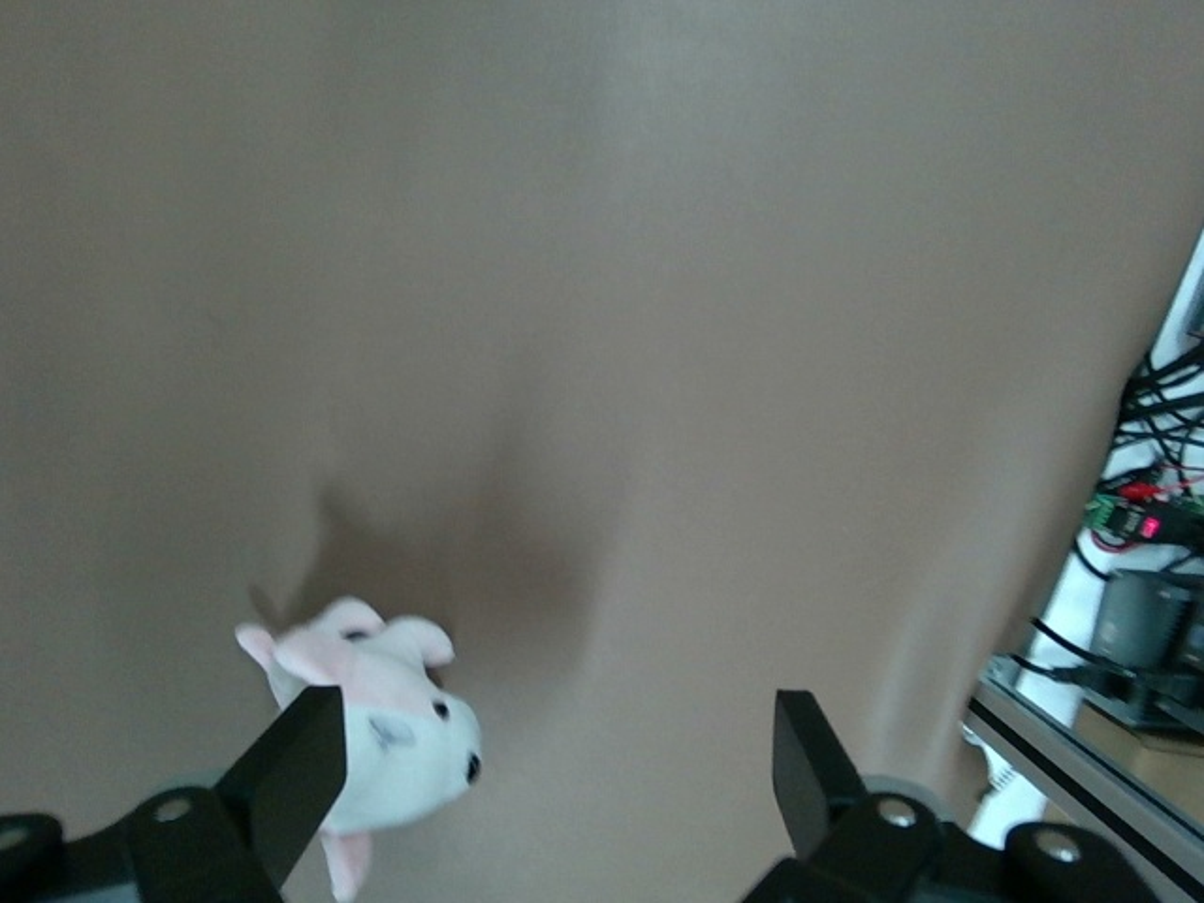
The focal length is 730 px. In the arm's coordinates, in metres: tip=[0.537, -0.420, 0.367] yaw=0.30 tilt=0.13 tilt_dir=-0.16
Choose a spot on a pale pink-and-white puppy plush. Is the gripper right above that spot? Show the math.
Pale pink-and-white puppy plush: at (379, 723)
Where the gripper would land: (536, 473)
Offset right in the image ≈ -0.093 m
Offset up in the image ≈ -0.115 m
Image right, in the arm's axes = (cos(yaw), sin(yaw)) = (cos(0.30), sin(0.30)) = (0.955, 0.296)
Image up, in the arm's axes = (-sin(yaw), cos(yaw)) = (-0.296, 0.955)
Move = offset right × image right + offset up × image up = -0.093 × (0.955, 0.296) + (-0.115) × (-0.296, 0.955) = (-0.055, -0.137) m
Goal = tip + move = (0.537, -0.420) + (-0.055, -0.137) = (0.482, -0.557) m
Length of the move = √((-0.055)² + (-0.137)²) = 0.148 m
Lined up (within 0.02 m)? 0.148 ≥ 0.02, so no
